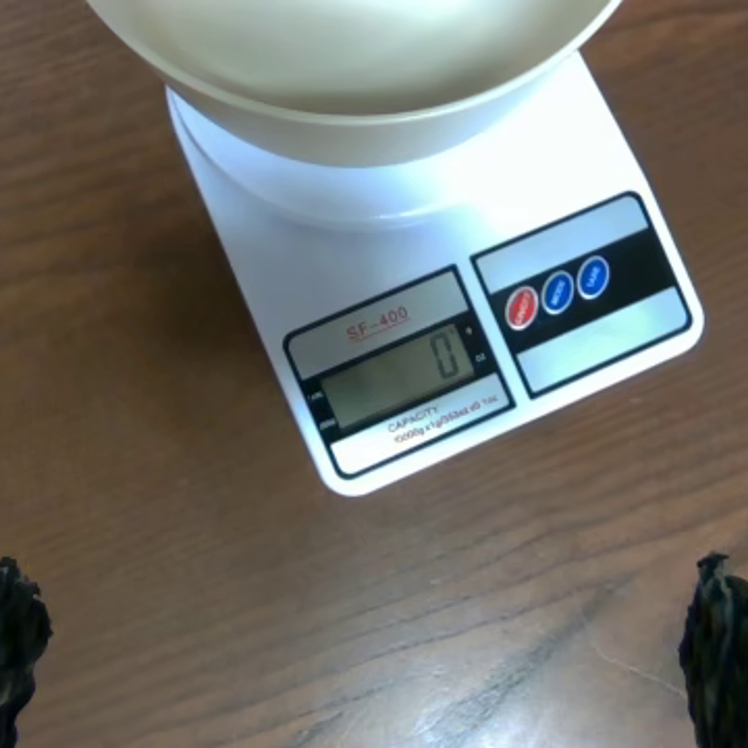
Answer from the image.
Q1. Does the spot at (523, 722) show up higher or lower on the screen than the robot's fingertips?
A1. lower

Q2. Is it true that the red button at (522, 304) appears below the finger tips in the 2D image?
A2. no

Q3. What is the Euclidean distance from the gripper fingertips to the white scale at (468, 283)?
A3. 16 centimeters

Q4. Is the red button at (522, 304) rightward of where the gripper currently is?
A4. yes

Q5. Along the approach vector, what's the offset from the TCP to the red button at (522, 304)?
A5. 16 centimeters

